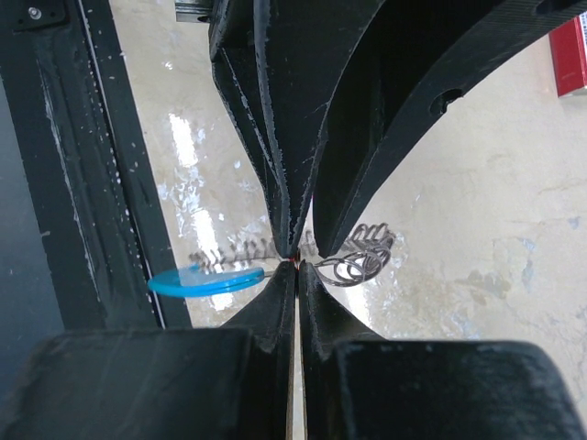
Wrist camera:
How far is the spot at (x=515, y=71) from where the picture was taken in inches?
18.7
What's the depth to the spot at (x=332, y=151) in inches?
5.1
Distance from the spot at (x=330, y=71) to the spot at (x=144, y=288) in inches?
17.6
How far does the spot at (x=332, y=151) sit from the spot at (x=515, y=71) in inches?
18.7
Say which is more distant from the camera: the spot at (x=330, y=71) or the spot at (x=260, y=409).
spot at (x=330, y=71)
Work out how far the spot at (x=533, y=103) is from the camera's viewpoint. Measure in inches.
18.7
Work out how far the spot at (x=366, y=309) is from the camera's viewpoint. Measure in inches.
18.4
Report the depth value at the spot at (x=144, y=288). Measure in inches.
18.0
